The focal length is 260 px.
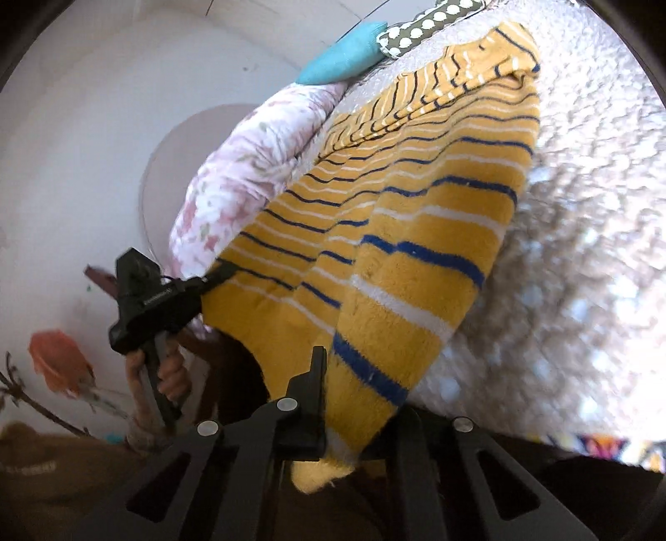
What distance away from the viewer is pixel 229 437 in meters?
0.064

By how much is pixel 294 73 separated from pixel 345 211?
2586 mm

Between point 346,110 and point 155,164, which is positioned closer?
point 346,110

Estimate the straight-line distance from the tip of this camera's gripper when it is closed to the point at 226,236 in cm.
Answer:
67.9

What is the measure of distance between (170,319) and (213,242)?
0.497 m

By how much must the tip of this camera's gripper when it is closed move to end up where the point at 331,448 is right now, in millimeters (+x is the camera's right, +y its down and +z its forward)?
(0, 19, -55)

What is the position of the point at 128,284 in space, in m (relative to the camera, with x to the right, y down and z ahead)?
(-0.235, -0.003, 0.233)

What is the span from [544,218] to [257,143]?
2.612 ft

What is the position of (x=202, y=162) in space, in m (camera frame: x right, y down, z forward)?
(-0.827, -0.813, 1.375)

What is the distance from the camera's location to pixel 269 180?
2.440ft

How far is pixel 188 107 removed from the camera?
1.277 meters

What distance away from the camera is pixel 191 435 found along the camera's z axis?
0.060m

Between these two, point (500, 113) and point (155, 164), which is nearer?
point (500, 113)

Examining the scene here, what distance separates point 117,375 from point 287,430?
62.20 inches

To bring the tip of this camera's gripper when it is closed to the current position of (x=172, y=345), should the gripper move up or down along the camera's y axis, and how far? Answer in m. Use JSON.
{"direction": "down", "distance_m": 0.034}

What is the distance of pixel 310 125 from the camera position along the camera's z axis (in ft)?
2.522

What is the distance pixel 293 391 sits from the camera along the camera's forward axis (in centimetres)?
9.1

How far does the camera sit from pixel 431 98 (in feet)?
0.710

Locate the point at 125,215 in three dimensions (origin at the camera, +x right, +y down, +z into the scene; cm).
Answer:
(-118.8, -41.7, 109.6)

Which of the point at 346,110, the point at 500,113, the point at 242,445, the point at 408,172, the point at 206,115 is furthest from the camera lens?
the point at 206,115

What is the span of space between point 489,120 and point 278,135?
75.7 centimetres

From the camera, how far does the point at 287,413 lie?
0.076 meters

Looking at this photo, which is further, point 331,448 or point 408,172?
point 408,172

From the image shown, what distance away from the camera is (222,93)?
142.4 centimetres

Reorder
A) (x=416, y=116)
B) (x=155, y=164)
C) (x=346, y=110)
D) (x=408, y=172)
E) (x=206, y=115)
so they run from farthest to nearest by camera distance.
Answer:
(x=206, y=115), (x=155, y=164), (x=346, y=110), (x=416, y=116), (x=408, y=172)

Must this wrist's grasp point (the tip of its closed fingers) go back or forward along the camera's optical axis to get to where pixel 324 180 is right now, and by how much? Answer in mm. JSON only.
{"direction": "forward", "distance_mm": 189}

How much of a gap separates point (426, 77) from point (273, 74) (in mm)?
2299
